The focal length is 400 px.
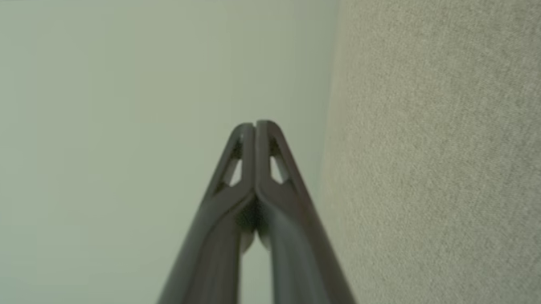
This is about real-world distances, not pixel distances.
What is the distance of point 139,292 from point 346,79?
96.9cm

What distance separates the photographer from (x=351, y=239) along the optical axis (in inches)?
15.34

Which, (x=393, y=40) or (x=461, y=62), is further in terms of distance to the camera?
(x=393, y=40)

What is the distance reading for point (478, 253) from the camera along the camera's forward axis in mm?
205

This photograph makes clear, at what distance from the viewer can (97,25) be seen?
678mm

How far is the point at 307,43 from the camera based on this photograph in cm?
74.7

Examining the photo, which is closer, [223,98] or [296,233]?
[296,233]

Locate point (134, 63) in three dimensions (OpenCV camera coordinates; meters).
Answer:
(-0.258, -0.168, 0.731)

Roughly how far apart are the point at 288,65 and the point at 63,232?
2.209ft

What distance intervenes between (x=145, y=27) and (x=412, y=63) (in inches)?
22.51

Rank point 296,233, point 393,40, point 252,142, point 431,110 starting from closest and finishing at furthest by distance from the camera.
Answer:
point 296,233 < point 252,142 < point 431,110 < point 393,40

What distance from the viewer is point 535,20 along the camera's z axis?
154 mm

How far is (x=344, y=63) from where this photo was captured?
1.255 ft

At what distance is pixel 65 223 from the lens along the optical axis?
3.089ft

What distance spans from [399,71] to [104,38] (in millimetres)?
601

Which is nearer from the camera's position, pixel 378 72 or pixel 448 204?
pixel 448 204

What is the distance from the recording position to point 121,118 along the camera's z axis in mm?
795

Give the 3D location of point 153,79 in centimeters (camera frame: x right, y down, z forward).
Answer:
(-22.6, -14.0, 75.4)

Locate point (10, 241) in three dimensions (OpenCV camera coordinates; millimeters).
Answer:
(-633, 219, 952)

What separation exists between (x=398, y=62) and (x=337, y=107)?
15.3 cm

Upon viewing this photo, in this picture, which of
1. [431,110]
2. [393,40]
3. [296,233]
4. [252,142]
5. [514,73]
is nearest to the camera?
[296,233]

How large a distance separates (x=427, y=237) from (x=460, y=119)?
80mm

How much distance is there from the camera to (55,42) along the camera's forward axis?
0.68 m
